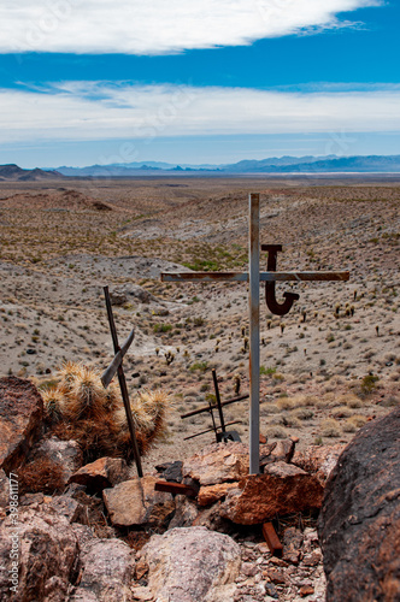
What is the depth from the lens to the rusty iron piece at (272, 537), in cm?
433.8
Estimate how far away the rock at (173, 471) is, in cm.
656.8
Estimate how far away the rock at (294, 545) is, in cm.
431.6
